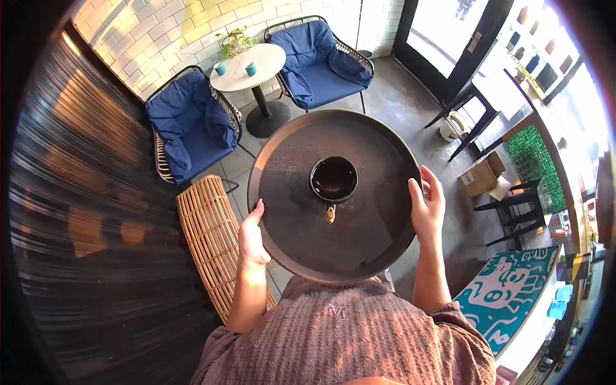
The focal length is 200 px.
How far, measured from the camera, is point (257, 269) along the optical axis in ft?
1.135

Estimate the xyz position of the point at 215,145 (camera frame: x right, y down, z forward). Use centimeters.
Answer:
(-65.2, -36.3, 121.0)

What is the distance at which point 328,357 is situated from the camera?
16.2 centimetres

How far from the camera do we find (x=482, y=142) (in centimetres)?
175.0

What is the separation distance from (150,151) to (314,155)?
1.467 m

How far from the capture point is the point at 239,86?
1.092m

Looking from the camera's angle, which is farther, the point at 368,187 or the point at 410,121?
the point at 410,121

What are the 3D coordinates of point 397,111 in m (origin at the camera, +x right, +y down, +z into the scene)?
(0.861, -0.859, 1.684)

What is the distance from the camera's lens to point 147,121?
1077 millimetres

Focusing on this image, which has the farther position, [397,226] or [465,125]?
[465,125]

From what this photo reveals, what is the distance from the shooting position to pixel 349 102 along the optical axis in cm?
161.7

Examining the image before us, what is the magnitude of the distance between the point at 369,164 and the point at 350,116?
112mm

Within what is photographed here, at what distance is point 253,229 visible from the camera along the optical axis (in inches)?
13.72

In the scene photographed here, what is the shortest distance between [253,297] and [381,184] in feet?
1.110

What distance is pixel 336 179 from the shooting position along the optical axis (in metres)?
0.364

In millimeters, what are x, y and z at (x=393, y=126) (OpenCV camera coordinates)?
(792, -692, 1685)

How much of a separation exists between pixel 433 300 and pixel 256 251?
1.183 ft

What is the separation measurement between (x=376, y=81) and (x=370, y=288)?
81.50 inches

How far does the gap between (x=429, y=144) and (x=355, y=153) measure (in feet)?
5.521

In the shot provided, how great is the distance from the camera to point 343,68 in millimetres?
1287

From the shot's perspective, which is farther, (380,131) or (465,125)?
(465,125)
